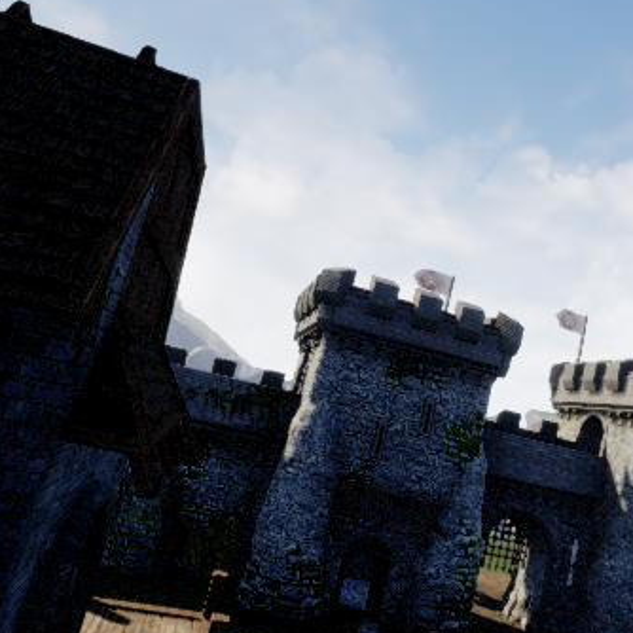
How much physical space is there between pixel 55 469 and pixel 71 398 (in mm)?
735

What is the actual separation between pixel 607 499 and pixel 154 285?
35.4 meters

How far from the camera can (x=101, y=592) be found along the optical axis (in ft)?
89.8

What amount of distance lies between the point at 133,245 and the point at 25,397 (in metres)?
1.87

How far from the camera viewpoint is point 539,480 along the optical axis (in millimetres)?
35830

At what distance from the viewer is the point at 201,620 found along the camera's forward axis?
50.5 feet

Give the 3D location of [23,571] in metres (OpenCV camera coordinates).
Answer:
(-2.59, 2.30, 5.89)

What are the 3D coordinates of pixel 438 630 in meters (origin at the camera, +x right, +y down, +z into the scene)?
(6.32, 15.83, 30.30)

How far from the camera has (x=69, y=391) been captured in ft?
18.4

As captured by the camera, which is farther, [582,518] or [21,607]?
[582,518]

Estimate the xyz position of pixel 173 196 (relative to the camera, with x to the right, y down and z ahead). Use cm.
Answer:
(-195, -170, 885)

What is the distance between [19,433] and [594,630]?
37.0 m

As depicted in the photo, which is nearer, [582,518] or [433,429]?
[433,429]

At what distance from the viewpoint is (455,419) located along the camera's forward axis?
32.6 m

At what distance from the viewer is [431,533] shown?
31.7 meters

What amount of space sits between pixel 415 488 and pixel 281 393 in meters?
8.91

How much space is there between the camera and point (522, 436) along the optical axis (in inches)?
1565

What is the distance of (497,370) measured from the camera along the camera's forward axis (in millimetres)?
32802

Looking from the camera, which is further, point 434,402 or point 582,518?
point 582,518

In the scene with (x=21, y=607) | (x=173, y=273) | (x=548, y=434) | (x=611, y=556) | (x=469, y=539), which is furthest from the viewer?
(x=548, y=434)

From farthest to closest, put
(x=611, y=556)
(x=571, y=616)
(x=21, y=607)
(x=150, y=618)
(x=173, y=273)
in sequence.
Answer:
(x=571, y=616), (x=611, y=556), (x=150, y=618), (x=173, y=273), (x=21, y=607)

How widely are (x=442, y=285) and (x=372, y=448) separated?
1560cm

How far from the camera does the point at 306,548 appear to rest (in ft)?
97.9
